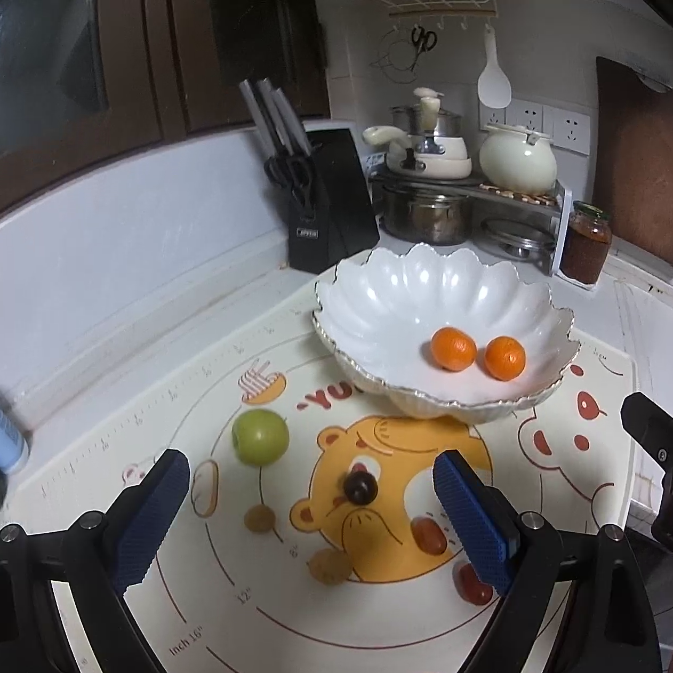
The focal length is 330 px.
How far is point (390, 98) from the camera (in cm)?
54.8
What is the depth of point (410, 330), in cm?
37.7
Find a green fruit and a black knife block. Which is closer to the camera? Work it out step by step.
Green fruit: at (259, 432), depth ≈ 24.7 cm
Black knife block: at (339, 230), depth ≈ 48.8 cm
Depths: 24.7 < 48.8
Closer: green fruit
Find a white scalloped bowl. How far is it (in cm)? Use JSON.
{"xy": [378, 316], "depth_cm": 39.6}
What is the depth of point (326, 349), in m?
0.380
